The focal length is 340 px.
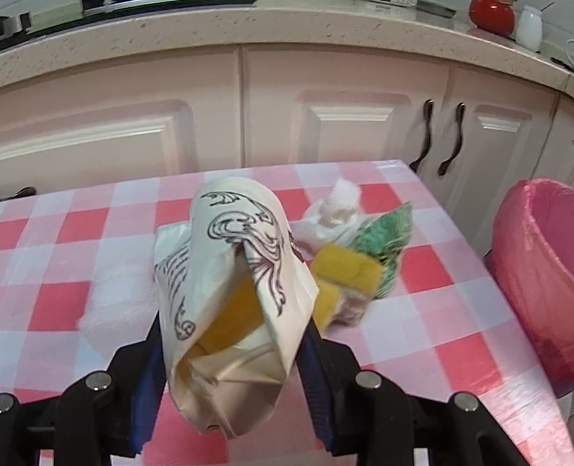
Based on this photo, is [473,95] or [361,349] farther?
[473,95]

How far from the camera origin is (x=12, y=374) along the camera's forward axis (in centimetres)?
18.8

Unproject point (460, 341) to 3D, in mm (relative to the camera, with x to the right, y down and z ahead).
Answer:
(153, 91, 255)

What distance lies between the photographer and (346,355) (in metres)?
0.091

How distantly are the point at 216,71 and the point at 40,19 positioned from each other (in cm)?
71.4

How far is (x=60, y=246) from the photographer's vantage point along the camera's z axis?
29.8 cm

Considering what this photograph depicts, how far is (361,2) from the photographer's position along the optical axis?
2.266ft

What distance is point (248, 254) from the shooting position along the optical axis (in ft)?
0.255

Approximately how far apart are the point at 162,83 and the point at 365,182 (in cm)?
26.9

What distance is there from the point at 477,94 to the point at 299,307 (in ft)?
1.661

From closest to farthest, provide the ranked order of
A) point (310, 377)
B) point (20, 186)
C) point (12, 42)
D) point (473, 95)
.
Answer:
1. point (310, 377)
2. point (12, 42)
3. point (20, 186)
4. point (473, 95)

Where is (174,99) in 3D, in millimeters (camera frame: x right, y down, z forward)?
(-126, -157, 355)

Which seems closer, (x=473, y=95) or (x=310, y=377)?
(x=310, y=377)

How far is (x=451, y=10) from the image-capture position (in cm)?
73.3

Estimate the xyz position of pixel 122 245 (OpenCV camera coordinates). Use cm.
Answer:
(-16.2, 1.3, 30.7)

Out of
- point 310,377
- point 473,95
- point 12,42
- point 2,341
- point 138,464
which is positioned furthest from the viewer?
point 473,95

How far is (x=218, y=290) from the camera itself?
0.249 ft

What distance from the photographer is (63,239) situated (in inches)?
12.01

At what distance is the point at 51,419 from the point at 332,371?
0.073 meters

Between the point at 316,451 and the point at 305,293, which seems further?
the point at 316,451

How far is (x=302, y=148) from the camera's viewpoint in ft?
1.446

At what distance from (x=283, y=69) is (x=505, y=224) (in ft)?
0.992

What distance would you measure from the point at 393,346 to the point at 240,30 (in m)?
0.321
